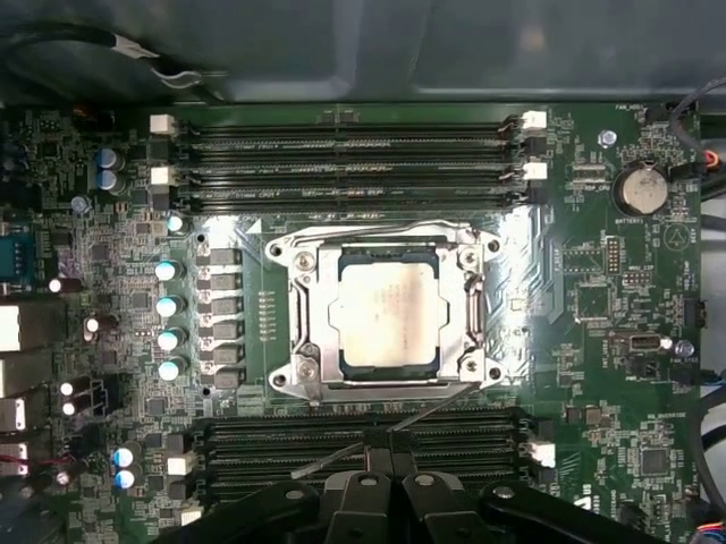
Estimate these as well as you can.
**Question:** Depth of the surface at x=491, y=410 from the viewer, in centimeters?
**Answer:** Depth: 20.0 cm.

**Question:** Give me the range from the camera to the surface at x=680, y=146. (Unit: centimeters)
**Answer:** Around 20.2 cm.

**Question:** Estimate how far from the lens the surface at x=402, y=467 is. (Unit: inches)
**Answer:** Approximately 5.0 in.

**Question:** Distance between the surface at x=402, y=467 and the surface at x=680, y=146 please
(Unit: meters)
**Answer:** I'd say 0.191 m.

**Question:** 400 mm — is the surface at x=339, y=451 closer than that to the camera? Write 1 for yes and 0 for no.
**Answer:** 1

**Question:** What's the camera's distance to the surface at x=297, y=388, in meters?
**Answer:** 0.196 m.

